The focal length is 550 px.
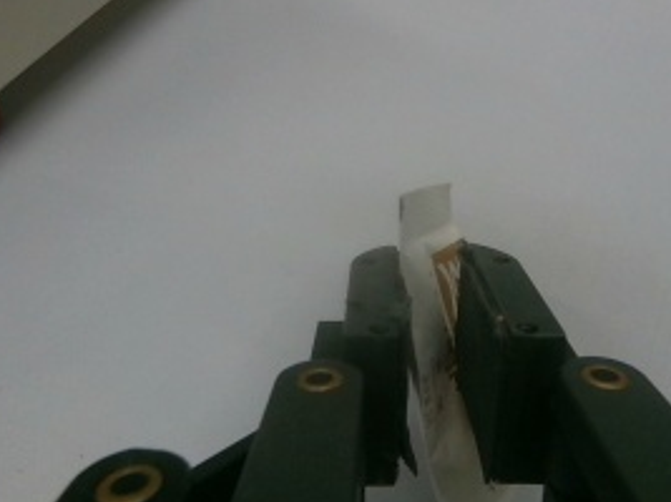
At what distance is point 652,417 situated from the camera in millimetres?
60

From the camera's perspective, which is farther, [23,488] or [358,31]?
[358,31]

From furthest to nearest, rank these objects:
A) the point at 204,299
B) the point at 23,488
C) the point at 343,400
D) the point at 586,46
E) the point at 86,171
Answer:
the point at 586,46, the point at 86,171, the point at 204,299, the point at 23,488, the point at 343,400

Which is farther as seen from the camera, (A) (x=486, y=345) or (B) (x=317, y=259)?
(B) (x=317, y=259)

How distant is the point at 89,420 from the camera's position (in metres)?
0.121

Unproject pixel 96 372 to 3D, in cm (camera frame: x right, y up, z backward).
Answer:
(-5.3, -2.7, -12.7)

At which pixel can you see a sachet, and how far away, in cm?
(438, 317), 9.4 cm

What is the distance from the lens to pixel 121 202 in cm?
15.5

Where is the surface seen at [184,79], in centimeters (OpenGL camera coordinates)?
(-5.0, 5.7, -18.6)

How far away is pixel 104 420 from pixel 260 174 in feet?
0.252

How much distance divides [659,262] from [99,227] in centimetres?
15.2

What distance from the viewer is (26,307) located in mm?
137

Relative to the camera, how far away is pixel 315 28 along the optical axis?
204 millimetres

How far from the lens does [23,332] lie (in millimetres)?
133

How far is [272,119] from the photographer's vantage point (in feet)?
0.575

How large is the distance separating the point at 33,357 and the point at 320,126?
0.329 ft

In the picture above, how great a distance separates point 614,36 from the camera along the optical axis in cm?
20.5
